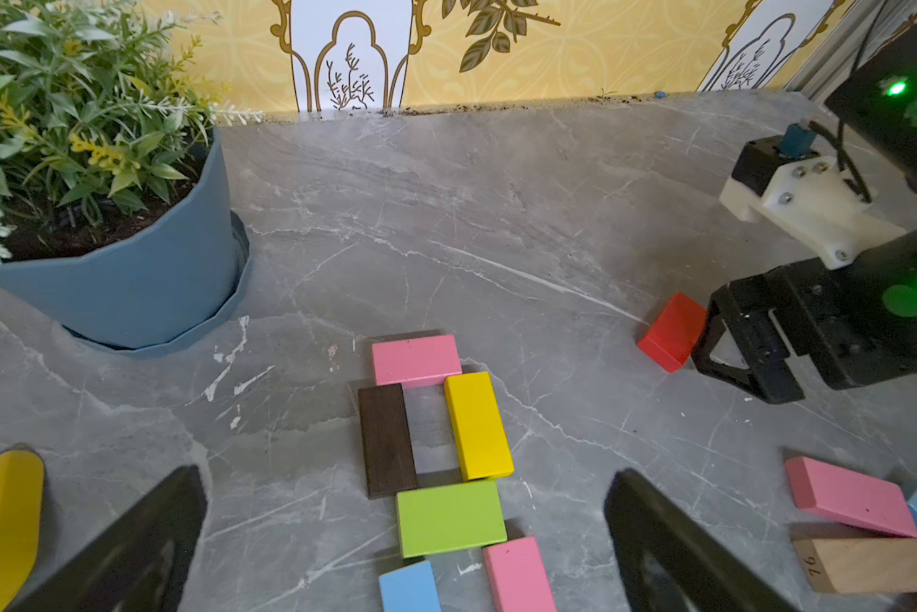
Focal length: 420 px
Along where the gripper points, the separation between its tips and the dark brown block located at <387, 440> is 11.8 cm.
Pointing the TCP at the green block located at <450, 517> means moving it in the image down.
Measured against the claw, the yellow block located at <477, 424> lies right.
Right now, the top pink block located at <416, 359> is 19.3 cm from the gripper tips.
The side of the gripper that the green block located at <450, 517> is on is the right.
Only counting the approach direction, the green block located at <450, 517> is forward of the fingertip plane by 8.5 cm.
